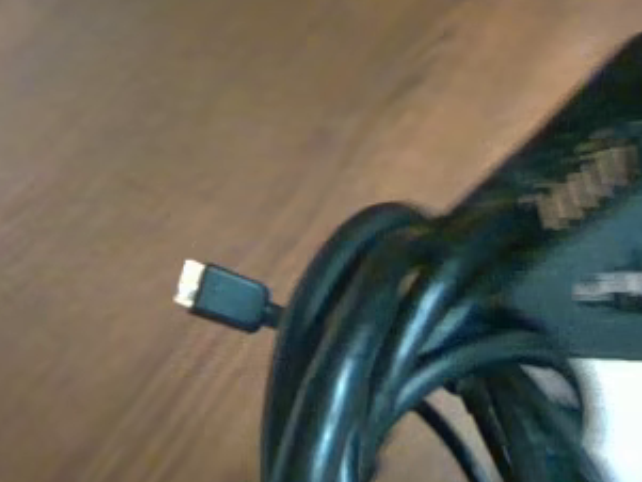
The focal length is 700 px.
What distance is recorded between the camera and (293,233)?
0.415 metres

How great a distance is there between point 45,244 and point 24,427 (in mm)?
113

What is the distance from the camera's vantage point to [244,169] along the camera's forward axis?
17.41 inches

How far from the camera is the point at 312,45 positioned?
505 mm

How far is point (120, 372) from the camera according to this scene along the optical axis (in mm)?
366

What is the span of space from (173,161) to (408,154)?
150 mm

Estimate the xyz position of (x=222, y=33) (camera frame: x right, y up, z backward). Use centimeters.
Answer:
(-7.2, 15.0, -51.2)

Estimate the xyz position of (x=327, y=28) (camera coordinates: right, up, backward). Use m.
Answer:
(0.004, 0.153, -0.514)

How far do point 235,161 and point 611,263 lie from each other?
343mm

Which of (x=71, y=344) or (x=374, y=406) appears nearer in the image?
(x=374, y=406)

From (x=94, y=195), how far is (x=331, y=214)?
0.485ft

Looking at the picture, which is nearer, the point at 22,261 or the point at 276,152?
the point at 22,261

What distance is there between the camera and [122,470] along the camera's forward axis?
338 millimetres

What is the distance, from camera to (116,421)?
1.155 feet

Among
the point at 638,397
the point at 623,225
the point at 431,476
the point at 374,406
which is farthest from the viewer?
the point at 638,397

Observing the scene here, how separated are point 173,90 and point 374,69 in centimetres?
13.9

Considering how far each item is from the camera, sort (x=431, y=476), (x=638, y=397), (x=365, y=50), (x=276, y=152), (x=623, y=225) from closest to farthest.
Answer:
(x=623, y=225), (x=431, y=476), (x=638, y=397), (x=276, y=152), (x=365, y=50)

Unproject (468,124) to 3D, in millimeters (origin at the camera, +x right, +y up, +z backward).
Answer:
(97, 76, -465)

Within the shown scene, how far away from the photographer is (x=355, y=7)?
1.729 ft

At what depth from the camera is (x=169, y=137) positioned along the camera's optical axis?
0.457 m

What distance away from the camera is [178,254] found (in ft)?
1.339

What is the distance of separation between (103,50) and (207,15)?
0.264 feet

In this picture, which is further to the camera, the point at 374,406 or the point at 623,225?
the point at 623,225
